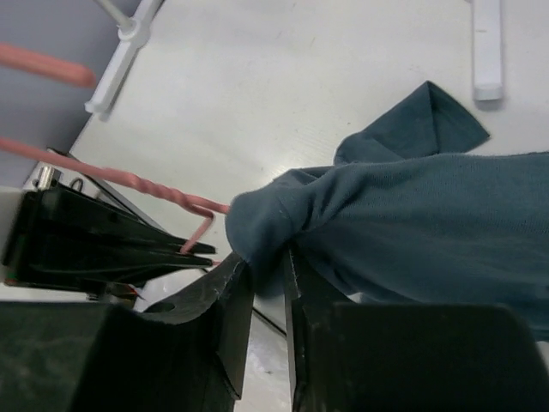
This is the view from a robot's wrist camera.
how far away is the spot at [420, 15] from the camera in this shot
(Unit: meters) 0.476
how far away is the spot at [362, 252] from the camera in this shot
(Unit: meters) 0.157
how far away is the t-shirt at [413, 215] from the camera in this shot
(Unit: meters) 0.141
